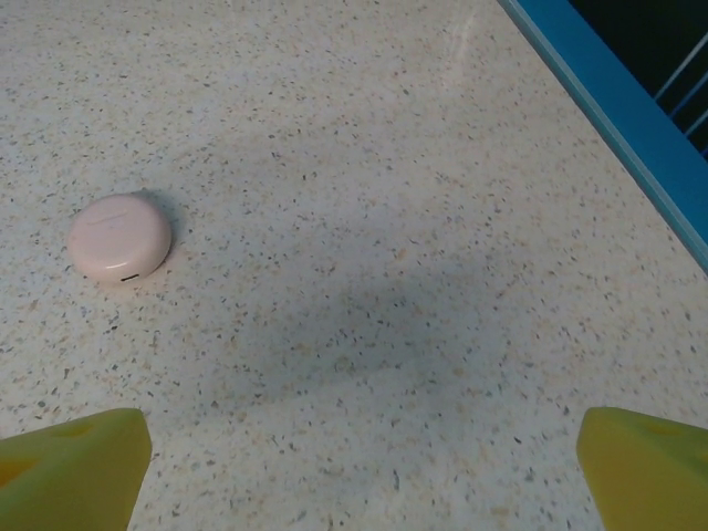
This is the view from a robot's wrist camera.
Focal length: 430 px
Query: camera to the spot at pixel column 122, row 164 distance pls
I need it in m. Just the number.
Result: 0.259
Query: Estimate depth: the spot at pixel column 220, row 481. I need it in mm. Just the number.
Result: 182
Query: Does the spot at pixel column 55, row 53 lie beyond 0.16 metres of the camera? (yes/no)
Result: yes
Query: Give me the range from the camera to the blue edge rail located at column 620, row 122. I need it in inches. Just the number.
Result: 11.9
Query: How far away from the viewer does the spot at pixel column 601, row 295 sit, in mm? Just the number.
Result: 231
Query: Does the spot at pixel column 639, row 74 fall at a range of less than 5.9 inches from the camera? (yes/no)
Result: no
